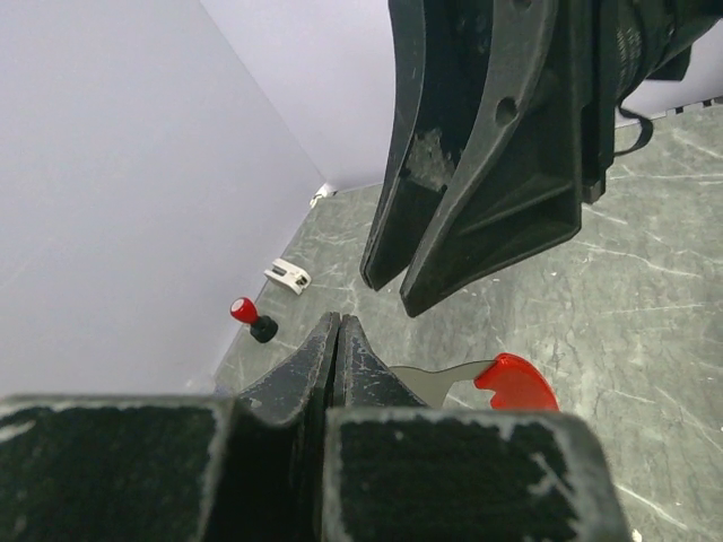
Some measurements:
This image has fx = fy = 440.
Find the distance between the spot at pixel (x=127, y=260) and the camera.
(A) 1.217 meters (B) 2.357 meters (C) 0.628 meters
(C) 0.628 meters
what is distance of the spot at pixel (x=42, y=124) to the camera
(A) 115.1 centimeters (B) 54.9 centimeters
(B) 54.9 centimeters
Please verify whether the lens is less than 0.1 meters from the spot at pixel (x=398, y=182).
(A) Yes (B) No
(B) No
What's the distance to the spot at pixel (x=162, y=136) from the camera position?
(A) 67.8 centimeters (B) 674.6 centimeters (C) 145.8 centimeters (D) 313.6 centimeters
(A) 67.8 centimeters
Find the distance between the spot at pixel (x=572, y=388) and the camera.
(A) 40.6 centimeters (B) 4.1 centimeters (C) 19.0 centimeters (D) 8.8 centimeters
(A) 40.6 centimeters
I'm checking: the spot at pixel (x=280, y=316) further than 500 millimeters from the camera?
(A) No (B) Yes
(B) Yes
